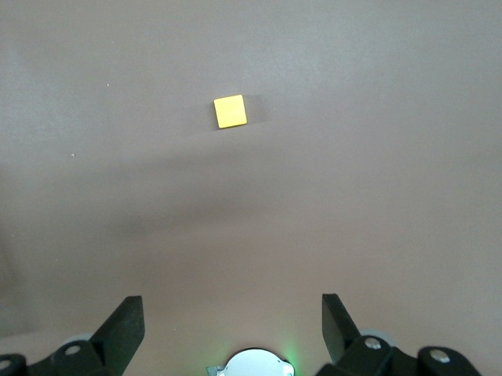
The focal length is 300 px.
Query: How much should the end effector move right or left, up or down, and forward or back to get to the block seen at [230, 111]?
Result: Left 0.024 meters, then up 0.153 meters, then forward 0.395 meters.
